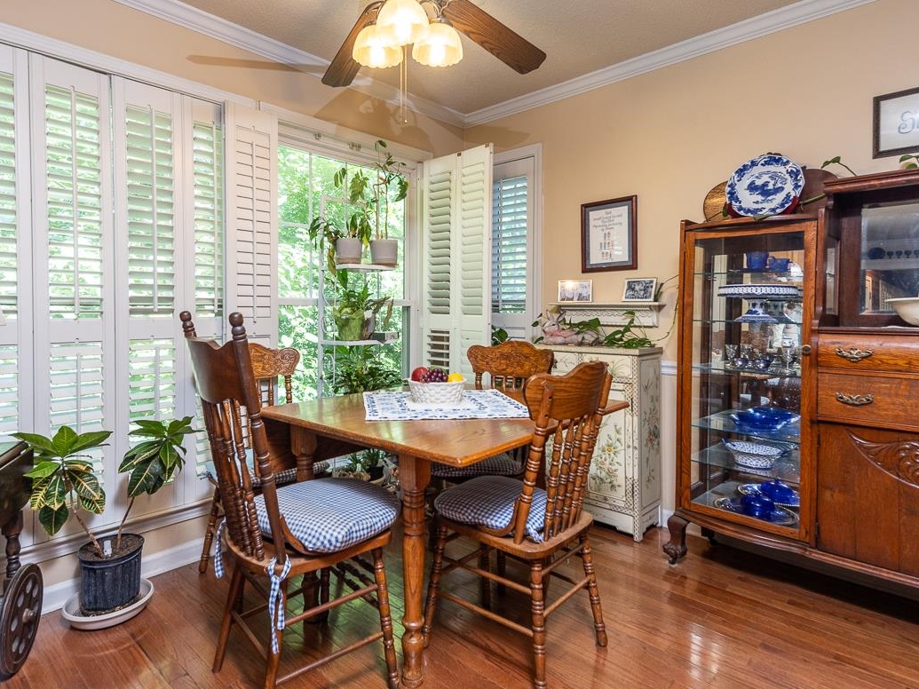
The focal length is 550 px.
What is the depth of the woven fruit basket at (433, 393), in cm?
210.7
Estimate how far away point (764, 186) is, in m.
2.46
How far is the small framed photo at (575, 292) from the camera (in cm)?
340.8
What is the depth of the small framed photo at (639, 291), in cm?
313.1
